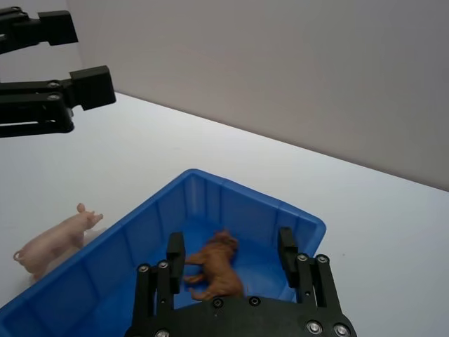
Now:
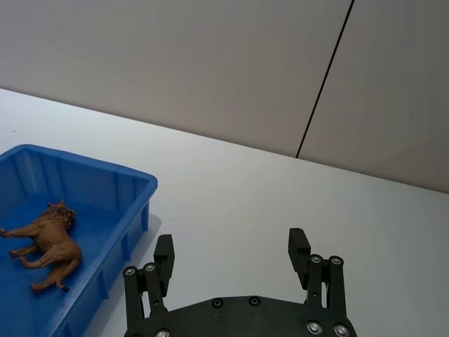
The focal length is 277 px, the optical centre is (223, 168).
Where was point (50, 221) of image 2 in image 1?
[214, 251]
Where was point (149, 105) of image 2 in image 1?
[297, 127]
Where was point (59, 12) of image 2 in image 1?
[223, 38]
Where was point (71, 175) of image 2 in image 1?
[230, 204]
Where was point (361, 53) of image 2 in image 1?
out of view
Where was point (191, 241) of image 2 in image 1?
[354, 300]
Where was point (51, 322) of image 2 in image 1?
out of view
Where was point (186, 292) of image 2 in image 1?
out of view
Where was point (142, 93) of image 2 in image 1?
[292, 114]
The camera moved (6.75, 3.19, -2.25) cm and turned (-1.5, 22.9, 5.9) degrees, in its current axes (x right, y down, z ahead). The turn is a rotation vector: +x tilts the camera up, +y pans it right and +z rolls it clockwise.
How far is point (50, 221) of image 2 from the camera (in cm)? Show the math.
Match in image 1: (214, 251)
Lens distortion: small
Corrected for the turn = (214, 251) rotated by (1.5, -22.9, -5.9) degrees = (106, 257)
Parallax in x = 106 - 50 = 56 px
Pixels from centre = 106 - 223 = -117 px
Depth = (focal length × move right - pixels from centre × move ahead) / parallax = (277 × 6.75 - (-117) × (-2.25)) / 56 = (1869.75 - 263.25) / 56 = 1606.5 / 56 = 28.7 cm
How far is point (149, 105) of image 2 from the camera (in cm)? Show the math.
Match in image 1: (297, 127)
Lens distortion: small
Corrected for the turn = (297, 127) rotated by (1.5, -22.9, -5.9) degrees = (180, 119)
Parallax in x = 180 - 149 = 31 px
Pixels from centre = 180 - 223 = -43 px
Depth = (focal length × move right - pixels from centre × move ahead) / parallax = (277 × 6.75 - (-43) × (-2.25)) / 31 = (1869.75 - 96.75) / 31 = 1773 / 31 = 57.2 cm
